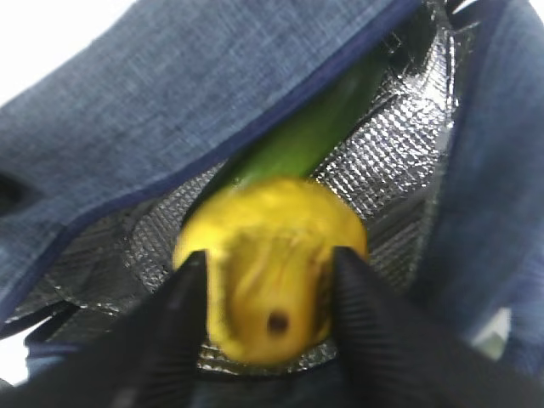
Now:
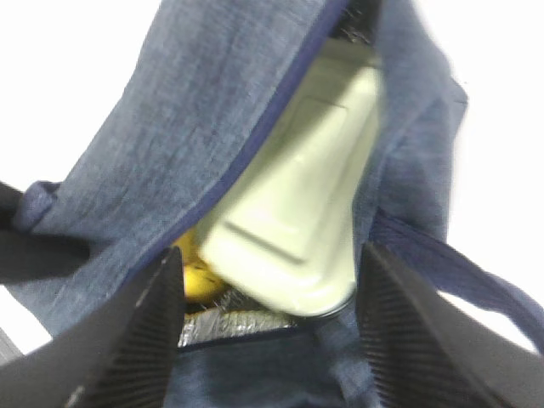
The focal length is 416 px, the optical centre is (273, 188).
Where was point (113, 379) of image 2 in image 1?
on the gripper
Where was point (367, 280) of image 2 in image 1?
on the gripper
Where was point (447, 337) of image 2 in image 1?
on the gripper
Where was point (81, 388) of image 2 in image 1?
on the gripper
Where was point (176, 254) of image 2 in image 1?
on the gripper
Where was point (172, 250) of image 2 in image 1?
on the gripper
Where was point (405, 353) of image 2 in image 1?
on the gripper
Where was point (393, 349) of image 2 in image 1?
on the gripper
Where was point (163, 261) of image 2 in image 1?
on the gripper
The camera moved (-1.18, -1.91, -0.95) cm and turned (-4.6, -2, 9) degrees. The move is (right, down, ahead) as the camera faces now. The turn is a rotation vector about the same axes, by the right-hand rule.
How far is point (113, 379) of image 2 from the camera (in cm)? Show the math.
In image 1: it moves with the camera, so can't triangulate
Estimated depth ≈ 6.9 cm
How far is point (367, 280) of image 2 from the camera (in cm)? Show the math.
In image 1: it moves with the camera, so can't triangulate
Estimated depth ≈ 10.8 cm
